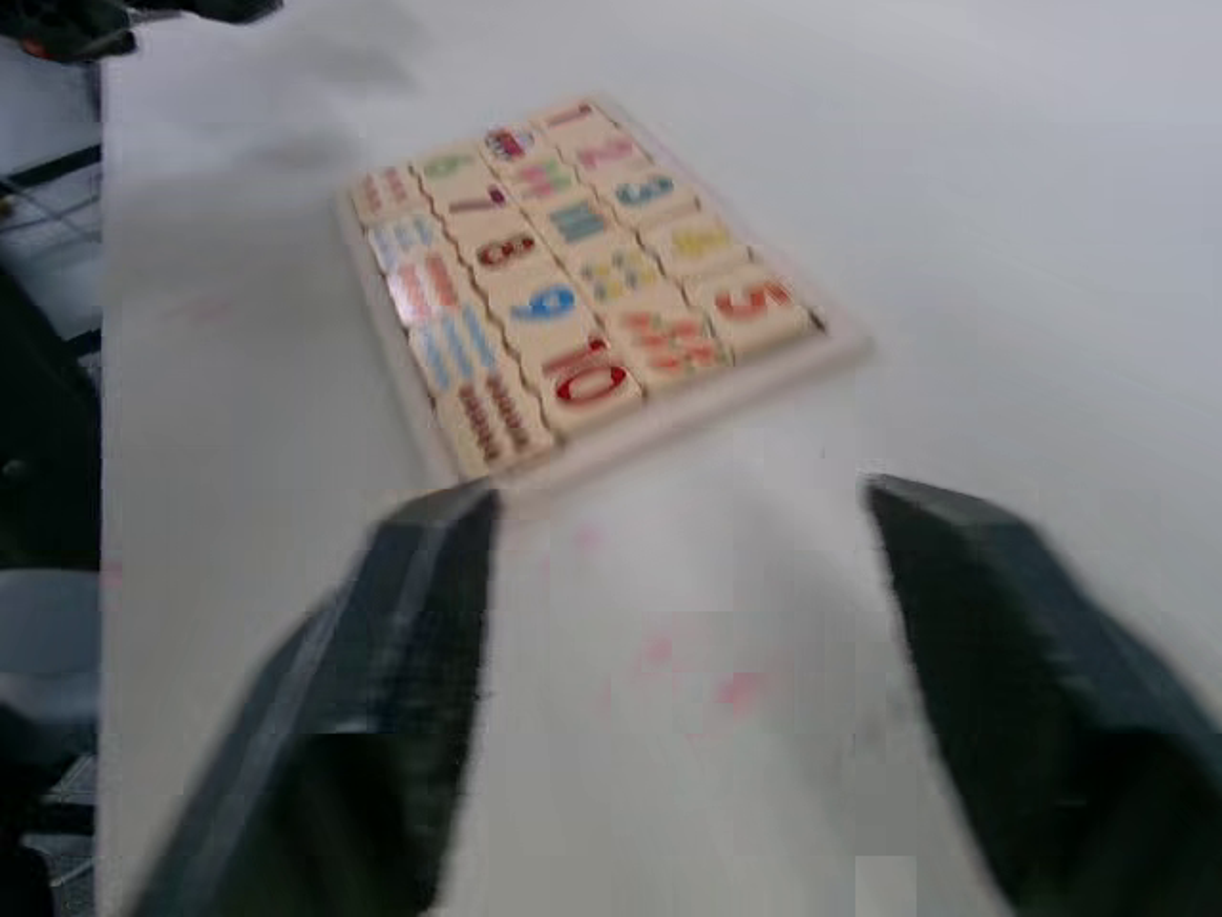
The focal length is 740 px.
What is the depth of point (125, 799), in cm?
16.1
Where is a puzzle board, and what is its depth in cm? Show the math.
Position in the image: (575, 306)
Opposite edges: (388, 359), (739, 222)
Span in the image = sqrt((739 - 388)^2 + (359 - 222)^2) = 377 px
Actual span: about 12.6 cm
Distance = focal length * actual span / span in the image = 740 * 12.6 / 377 = 24.7 cm
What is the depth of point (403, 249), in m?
0.27
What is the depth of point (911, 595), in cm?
9.4
